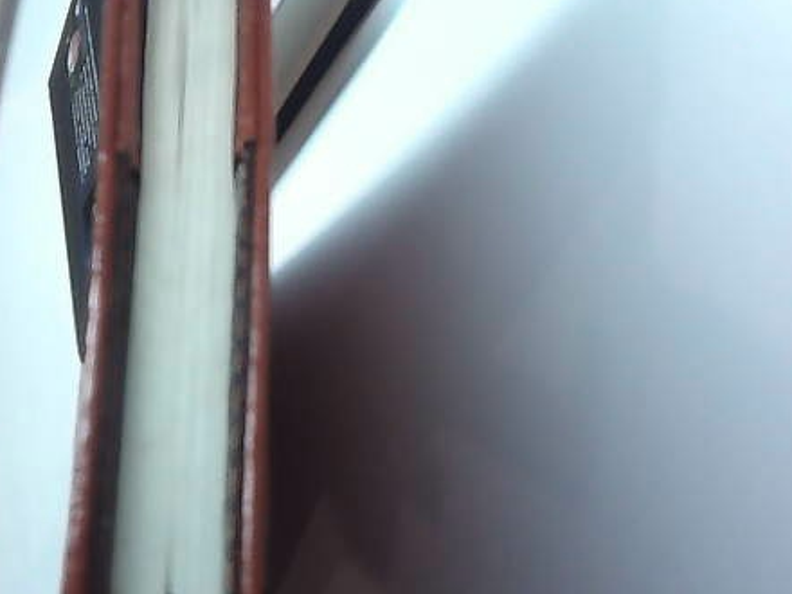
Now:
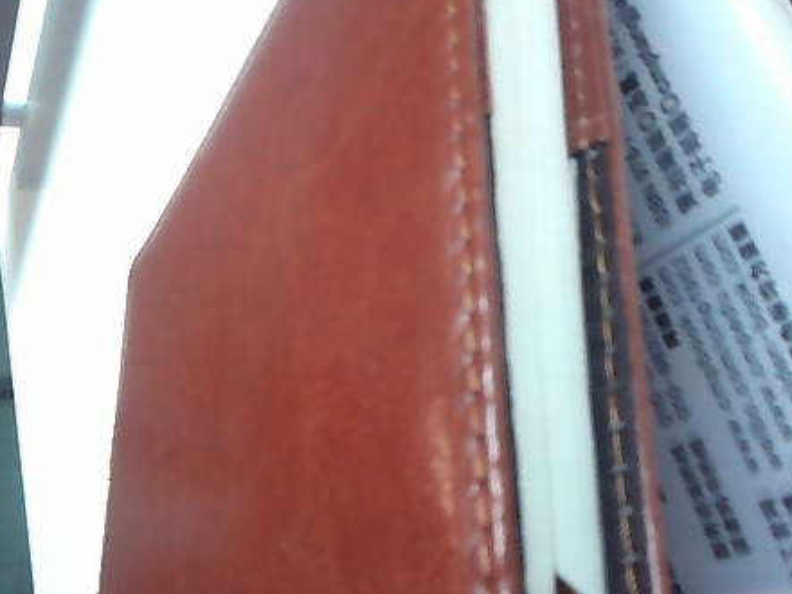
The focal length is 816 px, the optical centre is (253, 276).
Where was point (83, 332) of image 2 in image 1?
[20, 204]
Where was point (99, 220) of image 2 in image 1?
[34, 102]
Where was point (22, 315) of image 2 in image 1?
out of view
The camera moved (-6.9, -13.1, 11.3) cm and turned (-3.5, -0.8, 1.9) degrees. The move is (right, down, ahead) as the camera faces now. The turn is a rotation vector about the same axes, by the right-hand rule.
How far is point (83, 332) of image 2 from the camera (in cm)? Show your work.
In image 1: (20, 204)
Lens distortion: small
Without the rotation = (20, 204) rotated by (3.5, 0.8, -1.9) degrees = (28, 161)
Disparity in y = 161 - 332 = -171 px
Pixels from centre = 161 - 276 = -115 px
Depth = (focal length * move down - pixels from centre * move ahead) / disparity = (816 * (-13.1) - (-115) * 11.3) / (-171) = (-10689.6 - (-1299.5)) / (-171) = -9390.1 / (-171) = 54.9 cm
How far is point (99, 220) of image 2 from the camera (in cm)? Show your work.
In image 1: (34, 102)
Lens distortion: small
Without the rotation = (34, 102) rotated by (3.5, 0.8, -1.9) degrees = (36, 57)
Disparity in y = 57 - 220 = -163 px
Pixels from centre = 57 - 276 = -219 px
Depth = (focal length * move down - pixels from centre * move ahead) / disparity = (816 * (-13.1) - (-219) * 11.3) / (-163) = (-10689.6 - (-2474.7)) / (-163) = -8214.9 / (-163) = 50.4 cm
